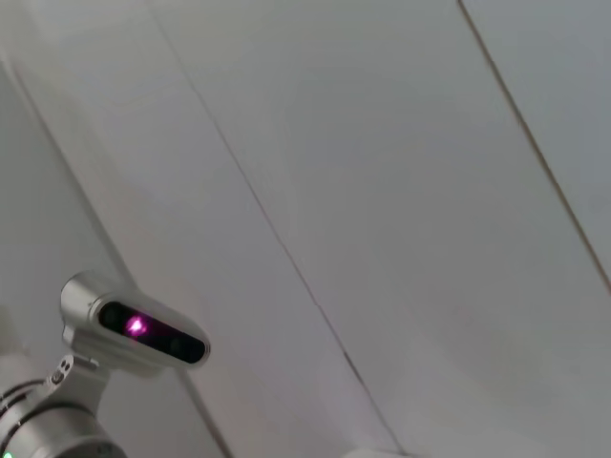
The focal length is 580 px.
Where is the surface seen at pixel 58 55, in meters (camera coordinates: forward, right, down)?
(1.004, -0.435, -0.302)

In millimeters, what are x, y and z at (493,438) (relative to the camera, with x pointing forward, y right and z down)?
(557, 173, 198)

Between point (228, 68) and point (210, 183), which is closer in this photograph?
point (228, 68)

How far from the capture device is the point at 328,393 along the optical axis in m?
0.773

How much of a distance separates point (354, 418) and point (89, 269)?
860 mm

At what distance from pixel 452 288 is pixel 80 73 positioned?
0.749 m

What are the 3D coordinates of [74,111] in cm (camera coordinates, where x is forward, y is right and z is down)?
(108.1, -43.9, -22.2)

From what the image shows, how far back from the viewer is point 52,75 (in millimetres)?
1083

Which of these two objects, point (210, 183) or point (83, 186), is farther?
point (83, 186)

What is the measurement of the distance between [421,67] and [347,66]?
2.97 inches

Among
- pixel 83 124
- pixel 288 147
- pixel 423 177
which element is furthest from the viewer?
pixel 83 124

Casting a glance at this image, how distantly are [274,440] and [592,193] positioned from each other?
2.642 feet

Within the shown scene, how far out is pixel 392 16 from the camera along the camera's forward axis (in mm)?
426

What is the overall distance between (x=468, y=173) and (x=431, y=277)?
11.6cm

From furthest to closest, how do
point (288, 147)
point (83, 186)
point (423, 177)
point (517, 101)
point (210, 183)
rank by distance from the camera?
point (83, 186) → point (210, 183) → point (288, 147) → point (423, 177) → point (517, 101)

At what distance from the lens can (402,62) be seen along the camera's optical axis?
43.6 cm

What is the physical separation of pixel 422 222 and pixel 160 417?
3.547ft

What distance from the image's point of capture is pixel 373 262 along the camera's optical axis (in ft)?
1.858

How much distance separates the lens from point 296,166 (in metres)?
0.594

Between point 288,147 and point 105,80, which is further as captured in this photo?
point 105,80

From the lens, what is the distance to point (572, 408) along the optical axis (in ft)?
1.516

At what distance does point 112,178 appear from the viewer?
1098 mm

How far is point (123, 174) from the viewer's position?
1.031 meters
